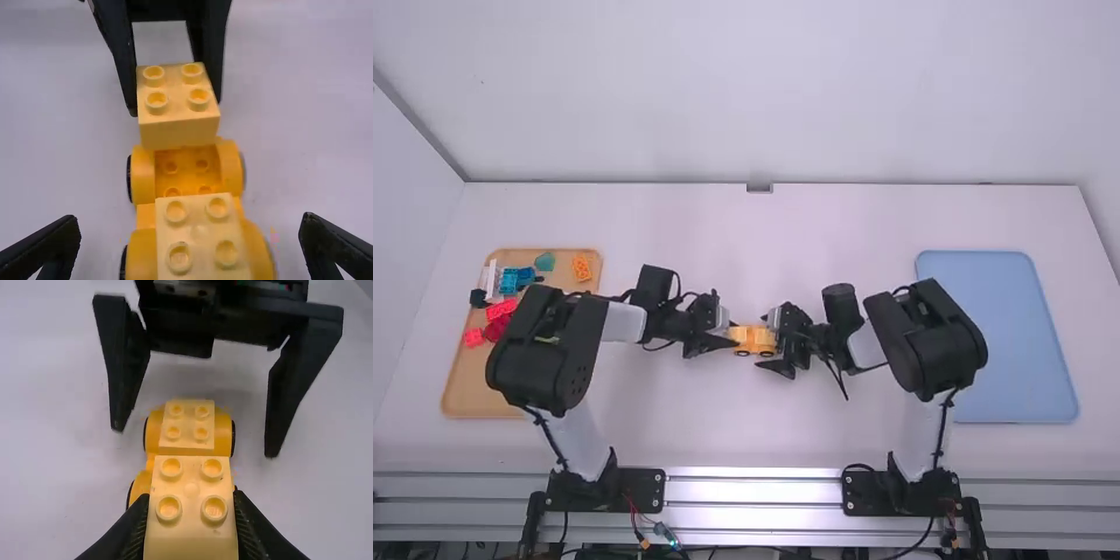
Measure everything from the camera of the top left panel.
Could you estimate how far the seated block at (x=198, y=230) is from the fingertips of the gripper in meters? My estimate: 0.009 m.
